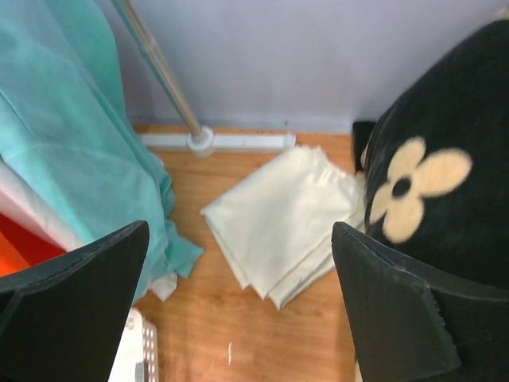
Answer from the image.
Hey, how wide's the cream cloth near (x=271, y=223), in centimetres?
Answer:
Around 24.5 cm, I'd say.
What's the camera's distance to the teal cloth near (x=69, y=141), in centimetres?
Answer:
That's 23.5 cm.
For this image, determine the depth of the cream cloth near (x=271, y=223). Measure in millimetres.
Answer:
Depth: 507 mm.
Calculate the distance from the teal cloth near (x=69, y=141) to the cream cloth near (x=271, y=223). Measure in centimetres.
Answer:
It comes to 33.5 cm.
